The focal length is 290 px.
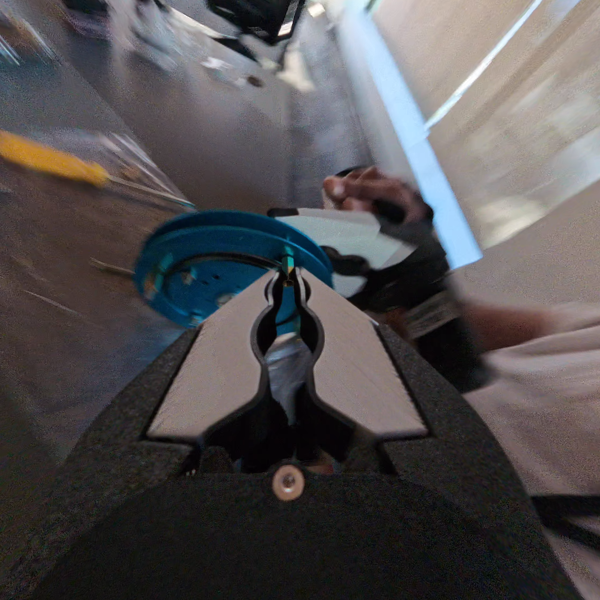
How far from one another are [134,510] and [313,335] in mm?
67

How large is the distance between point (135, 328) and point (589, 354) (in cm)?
42.6

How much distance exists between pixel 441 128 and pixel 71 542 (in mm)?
2712

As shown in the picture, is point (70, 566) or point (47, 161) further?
point (47, 161)

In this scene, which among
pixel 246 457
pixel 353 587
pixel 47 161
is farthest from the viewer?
pixel 47 161

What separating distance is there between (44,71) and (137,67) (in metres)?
0.110

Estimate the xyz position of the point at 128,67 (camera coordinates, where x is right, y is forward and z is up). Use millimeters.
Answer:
(-209, 342, 283)

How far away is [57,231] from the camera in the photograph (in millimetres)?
205

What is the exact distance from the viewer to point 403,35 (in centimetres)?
282.3

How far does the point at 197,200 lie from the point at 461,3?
3.149 meters

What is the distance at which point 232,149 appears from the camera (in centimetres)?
35.6

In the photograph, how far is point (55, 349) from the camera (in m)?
0.170

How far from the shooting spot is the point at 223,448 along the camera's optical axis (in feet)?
0.196

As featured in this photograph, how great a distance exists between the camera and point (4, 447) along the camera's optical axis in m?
0.140

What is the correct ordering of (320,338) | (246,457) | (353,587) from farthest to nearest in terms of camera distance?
(246,457) → (320,338) → (353,587)

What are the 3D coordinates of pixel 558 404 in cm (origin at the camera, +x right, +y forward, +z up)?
(24.7, 28.5, -9.9)

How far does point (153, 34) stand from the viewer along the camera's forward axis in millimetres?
378

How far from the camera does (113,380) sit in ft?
0.579

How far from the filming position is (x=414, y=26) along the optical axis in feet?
8.744

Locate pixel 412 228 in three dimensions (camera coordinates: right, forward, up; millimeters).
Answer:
(71, 185, 45)

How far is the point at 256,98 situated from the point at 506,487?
1.790 feet
